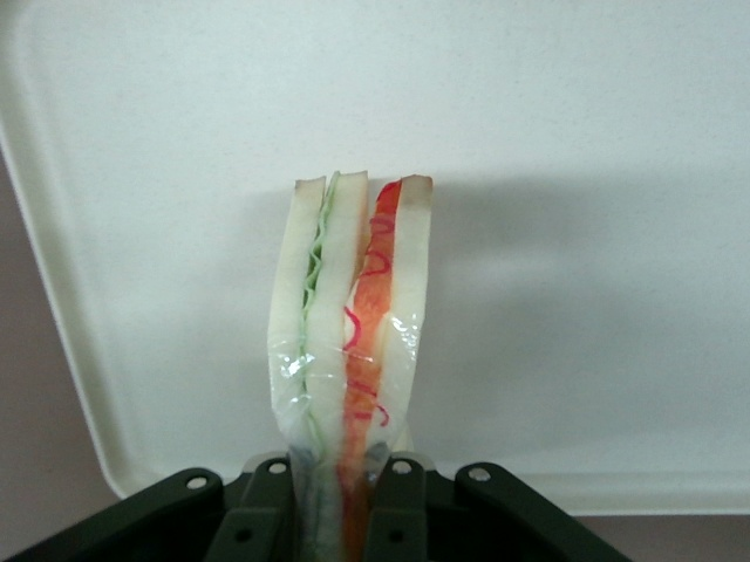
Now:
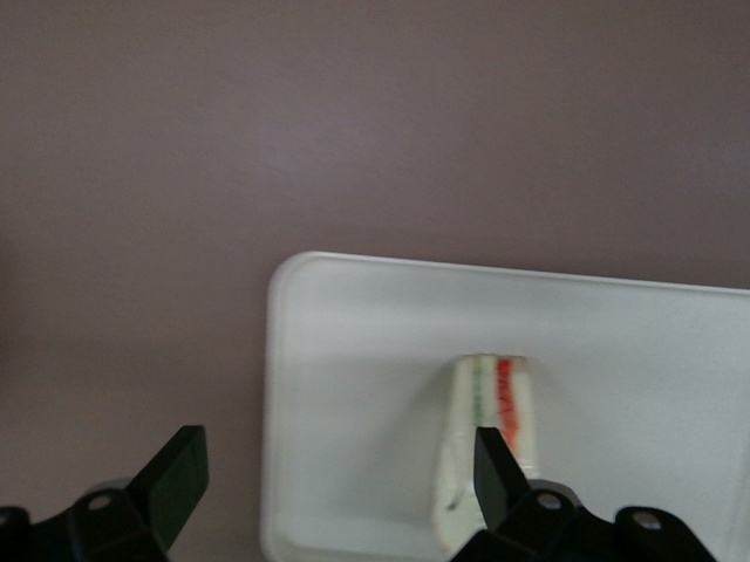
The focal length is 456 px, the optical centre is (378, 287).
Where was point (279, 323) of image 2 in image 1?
[29, 132]
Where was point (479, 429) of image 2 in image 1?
on the gripper
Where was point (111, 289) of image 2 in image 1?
out of view
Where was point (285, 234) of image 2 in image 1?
out of view
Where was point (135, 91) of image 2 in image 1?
out of view
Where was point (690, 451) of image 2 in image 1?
out of view
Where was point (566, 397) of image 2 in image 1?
[537, 191]
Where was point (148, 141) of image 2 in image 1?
out of view
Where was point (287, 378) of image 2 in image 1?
[74, 229]
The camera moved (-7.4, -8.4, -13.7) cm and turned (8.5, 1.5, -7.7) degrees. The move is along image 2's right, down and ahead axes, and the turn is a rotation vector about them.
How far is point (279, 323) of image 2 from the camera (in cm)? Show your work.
Match in image 1: (29, 132)
Lens distortion: small
Without the rotation = (29, 132) rotated by (-8.5, -1.5, 7.7) degrees = (45, 158)
Parallax in x = 45 - 279 = -234 px
Pixels from centre = 45 - 378 = -333 px
Depth = (focal length * move right - pixels from centre * move ahead) / parallax = (456 * (-7.4) - (-333) * (-13.7)) / (-234) = (-3374.4 - 4562.1) / (-234) = -7936.5 / (-234) = 33.9 cm
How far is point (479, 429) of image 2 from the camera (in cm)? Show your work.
Match in image 1: it moves with the camera, so can't triangulate
Depth: about 14.1 cm
